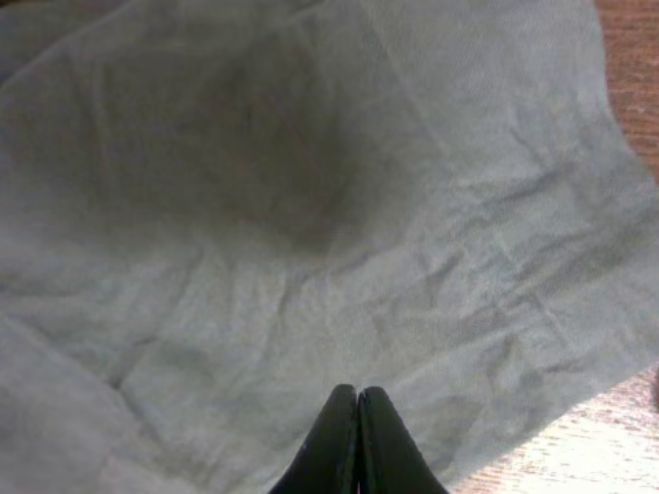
Input: Range to pixel column 418, row 146?
Output: 15.0 cm
Input: Depth reading at pixel column 544, row 323?
Output: 15.0 cm
Input: How far is pixel column 526, row 335 from where the picture was taken?
Output: 15.2 cm
Input: Could you estimate how far pixel column 602, row 185 is from the camera?
Output: 14.1 cm
Input: distance camera pixel column 0, row 227
Output: 18.5 cm
